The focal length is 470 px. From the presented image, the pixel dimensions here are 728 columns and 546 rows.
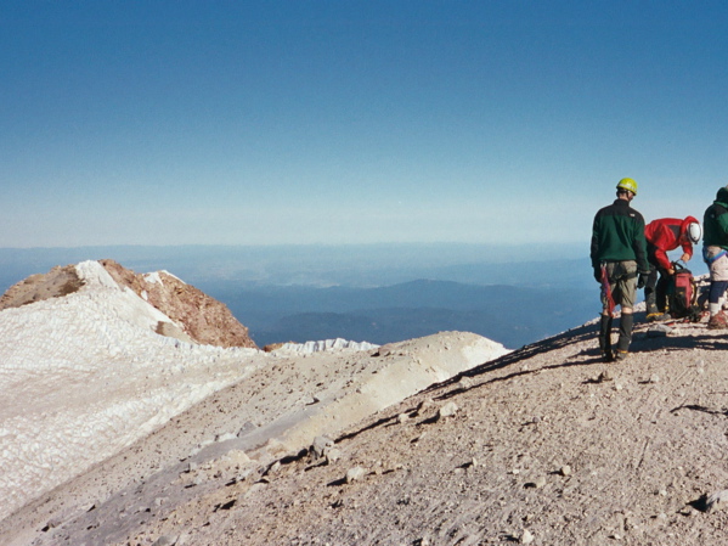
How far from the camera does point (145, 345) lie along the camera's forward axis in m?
22.1

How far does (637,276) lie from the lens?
796 centimetres

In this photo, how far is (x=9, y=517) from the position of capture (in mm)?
14336

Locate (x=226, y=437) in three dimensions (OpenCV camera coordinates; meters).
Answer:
(-3.45, 4.17, 12.14)

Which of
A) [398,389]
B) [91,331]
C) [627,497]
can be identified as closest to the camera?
[627,497]

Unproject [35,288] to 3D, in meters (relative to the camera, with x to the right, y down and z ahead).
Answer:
(-17.76, 0.87, 26.86)

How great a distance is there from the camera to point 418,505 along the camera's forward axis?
202 inches

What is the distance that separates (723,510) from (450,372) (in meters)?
13.6

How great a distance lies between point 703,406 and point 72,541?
10.7 m

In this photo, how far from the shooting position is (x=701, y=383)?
20.8 ft

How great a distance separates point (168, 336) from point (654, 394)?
23345mm

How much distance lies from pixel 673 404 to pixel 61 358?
2237 cm

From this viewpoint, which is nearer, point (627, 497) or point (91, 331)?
point (627, 497)

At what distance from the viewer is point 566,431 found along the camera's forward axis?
5767mm

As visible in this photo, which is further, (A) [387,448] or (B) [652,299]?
(B) [652,299]

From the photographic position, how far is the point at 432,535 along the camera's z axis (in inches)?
177

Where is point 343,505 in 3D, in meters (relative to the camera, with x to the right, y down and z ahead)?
(-0.23, 2.80, 5.66)

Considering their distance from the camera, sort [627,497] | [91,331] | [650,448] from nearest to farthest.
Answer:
[627,497], [650,448], [91,331]

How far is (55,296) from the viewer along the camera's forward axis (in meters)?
25.8

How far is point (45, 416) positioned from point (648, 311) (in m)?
19.2

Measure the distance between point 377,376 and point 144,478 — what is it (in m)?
6.51

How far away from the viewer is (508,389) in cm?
789

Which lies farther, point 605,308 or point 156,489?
point 156,489
